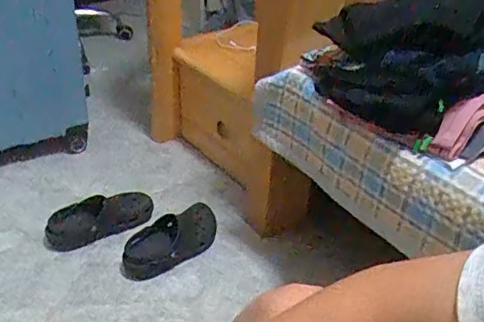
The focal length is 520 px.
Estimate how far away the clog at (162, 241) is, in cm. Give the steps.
Edge pixels: (120, 268), (216, 218)
Physical size ~ 25.8 cm
Apparent size = sqrt((216 - 120)**2 + (268 - 218)**2) = 108 px
Distance = focal length * physical size / apparent size = 520 * 25.8 / 108 = 124.2 cm
